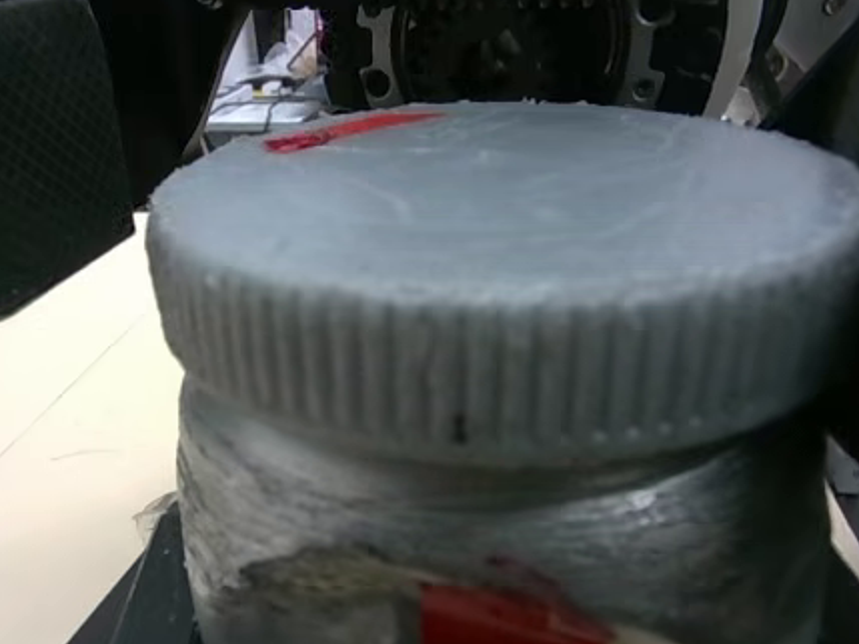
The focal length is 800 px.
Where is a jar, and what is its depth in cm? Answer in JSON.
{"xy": [405, 485], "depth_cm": 5.3}
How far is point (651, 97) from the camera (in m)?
0.109
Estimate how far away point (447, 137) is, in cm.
6.9
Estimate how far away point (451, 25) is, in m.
0.110
